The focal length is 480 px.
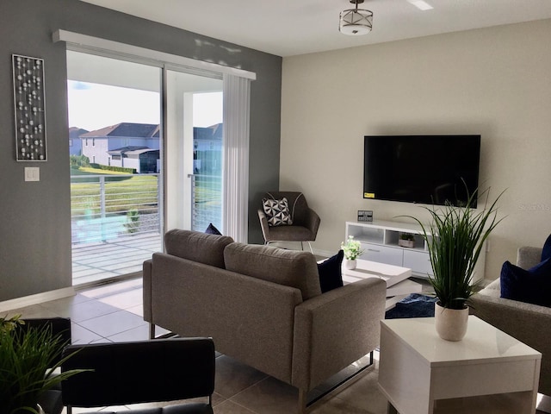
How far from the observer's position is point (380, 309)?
2.96m

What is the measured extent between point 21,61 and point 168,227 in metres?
2.30

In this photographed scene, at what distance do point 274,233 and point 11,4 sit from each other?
353 centimetres

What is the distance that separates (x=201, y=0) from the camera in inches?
169

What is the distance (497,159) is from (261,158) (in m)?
2.99

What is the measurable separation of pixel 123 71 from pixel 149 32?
1.64ft

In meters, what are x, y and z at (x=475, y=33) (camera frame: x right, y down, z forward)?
(2.11, -1.83, 5.03)

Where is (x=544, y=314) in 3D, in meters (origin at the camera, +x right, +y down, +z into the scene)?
(1.33, 0.53, 2.36)

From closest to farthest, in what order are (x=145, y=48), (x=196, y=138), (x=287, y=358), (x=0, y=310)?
(x=287, y=358), (x=0, y=310), (x=145, y=48), (x=196, y=138)

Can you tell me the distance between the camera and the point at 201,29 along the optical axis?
209 inches

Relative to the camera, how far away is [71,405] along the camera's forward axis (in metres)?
1.72

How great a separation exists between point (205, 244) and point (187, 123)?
3004mm

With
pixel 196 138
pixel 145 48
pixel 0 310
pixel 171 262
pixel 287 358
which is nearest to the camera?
pixel 287 358

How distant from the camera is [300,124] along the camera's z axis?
663cm

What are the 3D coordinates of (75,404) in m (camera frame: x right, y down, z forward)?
(-0.73, 0.72, 1.73)

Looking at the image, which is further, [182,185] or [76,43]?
[182,185]

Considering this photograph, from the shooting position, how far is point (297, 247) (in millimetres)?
6613

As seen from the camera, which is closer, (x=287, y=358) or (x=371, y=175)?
(x=287, y=358)

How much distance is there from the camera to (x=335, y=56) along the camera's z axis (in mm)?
6172

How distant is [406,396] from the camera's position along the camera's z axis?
85.7 inches

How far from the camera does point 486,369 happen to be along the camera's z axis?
2.05 metres

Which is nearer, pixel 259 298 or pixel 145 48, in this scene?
pixel 259 298

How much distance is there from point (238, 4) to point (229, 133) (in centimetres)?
192
